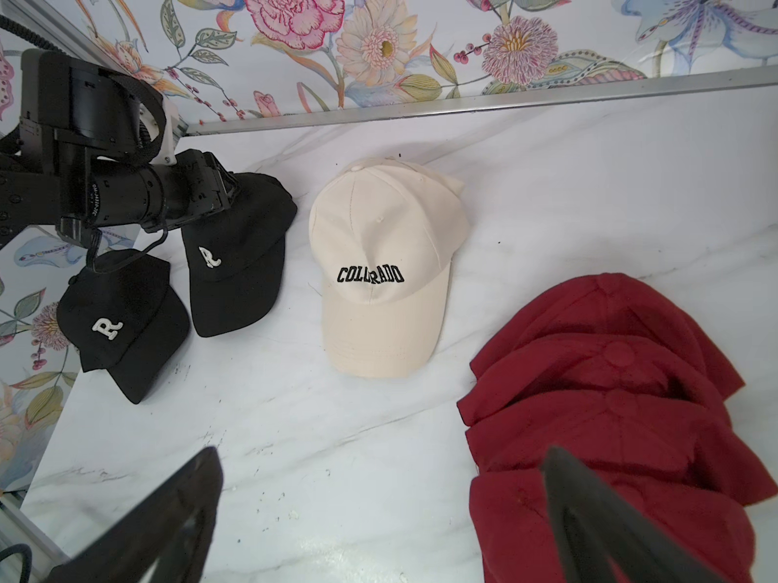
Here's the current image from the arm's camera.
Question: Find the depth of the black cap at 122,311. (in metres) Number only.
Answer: 0.506

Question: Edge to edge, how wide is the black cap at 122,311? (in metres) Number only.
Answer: 0.203

